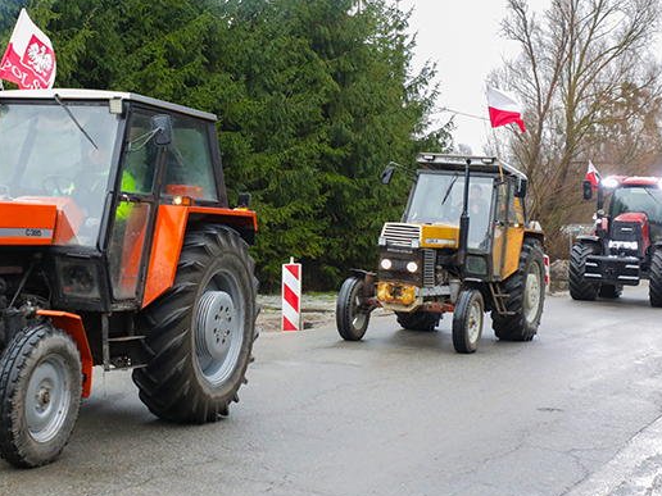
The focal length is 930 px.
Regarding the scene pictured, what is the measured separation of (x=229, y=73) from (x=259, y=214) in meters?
2.73

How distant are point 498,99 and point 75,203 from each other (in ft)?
29.6

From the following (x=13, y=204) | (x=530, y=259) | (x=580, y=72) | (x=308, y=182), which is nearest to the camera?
(x=13, y=204)

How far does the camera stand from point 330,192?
1998 cm

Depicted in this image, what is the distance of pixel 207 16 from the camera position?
1637 centimetres

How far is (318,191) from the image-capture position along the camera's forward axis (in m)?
19.8

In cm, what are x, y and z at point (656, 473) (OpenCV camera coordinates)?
(213, 148, 630)

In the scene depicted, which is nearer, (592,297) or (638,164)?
(592,297)

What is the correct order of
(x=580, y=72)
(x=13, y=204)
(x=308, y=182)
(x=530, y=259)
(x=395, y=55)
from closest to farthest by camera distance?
(x=13, y=204), (x=530, y=259), (x=308, y=182), (x=395, y=55), (x=580, y=72)

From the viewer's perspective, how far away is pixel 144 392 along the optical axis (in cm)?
674

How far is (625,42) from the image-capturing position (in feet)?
105

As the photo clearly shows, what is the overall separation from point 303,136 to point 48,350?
1453 centimetres

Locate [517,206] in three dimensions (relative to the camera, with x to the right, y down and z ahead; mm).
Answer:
(2536, -561, 12920)

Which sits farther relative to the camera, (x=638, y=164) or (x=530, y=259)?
(x=638, y=164)

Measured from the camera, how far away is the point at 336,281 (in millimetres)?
20767

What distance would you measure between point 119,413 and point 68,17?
887 cm

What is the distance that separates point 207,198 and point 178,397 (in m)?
1.65

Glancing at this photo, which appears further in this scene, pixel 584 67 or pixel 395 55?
pixel 584 67

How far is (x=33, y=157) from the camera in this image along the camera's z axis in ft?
20.8

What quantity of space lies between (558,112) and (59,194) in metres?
28.3

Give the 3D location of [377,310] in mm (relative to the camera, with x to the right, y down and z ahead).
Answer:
(805, 1089, 16275)

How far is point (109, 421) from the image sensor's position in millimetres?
6912

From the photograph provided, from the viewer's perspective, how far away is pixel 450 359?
10.9 m
